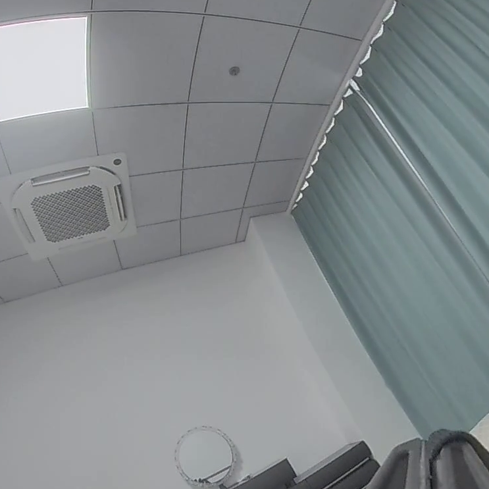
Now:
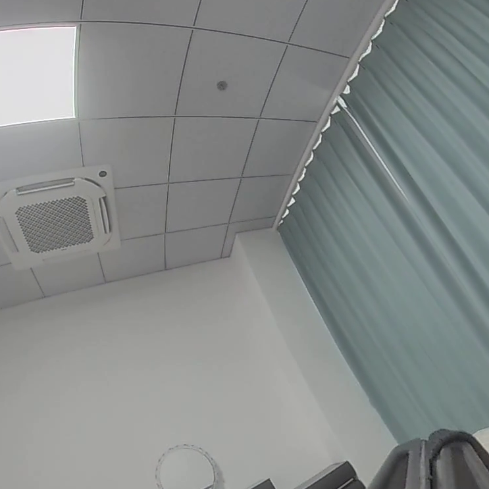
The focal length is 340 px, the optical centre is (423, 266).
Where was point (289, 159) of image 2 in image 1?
[302, 143]
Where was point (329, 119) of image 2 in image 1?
[342, 102]
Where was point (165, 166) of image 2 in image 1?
[179, 152]
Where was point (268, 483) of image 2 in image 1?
[285, 463]
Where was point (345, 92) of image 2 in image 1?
[357, 75]
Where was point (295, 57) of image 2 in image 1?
[307, 41]
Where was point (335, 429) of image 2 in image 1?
[352, 411]
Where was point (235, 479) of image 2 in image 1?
[253, 459]
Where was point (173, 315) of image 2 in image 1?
[190, 300]
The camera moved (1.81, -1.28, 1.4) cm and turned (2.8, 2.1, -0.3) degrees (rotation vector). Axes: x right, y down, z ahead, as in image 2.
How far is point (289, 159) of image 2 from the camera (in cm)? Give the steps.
Same point in image 1: (302, 143)
Lens distortion: too large to triangulate
Estimated depth ≈ 277.1 cm
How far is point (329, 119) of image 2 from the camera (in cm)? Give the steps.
Same point in image 1: (342, 102)
Lens distortion: too large to triangulate
Estimated depth ≈ 258.4 cm
